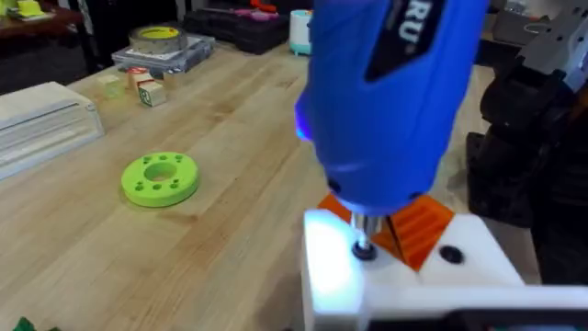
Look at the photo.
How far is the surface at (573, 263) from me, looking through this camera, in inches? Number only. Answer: 50.5
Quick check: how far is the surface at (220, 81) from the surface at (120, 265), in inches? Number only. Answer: 17.3
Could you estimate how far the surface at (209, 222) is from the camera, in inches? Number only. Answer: 14.7
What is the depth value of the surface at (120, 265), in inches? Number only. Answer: 12.7
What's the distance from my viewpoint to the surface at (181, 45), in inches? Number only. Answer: 27.3
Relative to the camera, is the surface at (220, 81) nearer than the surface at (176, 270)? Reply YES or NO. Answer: NO
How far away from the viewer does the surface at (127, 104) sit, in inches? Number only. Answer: 22.5
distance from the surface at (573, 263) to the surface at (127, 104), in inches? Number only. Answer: 63.3
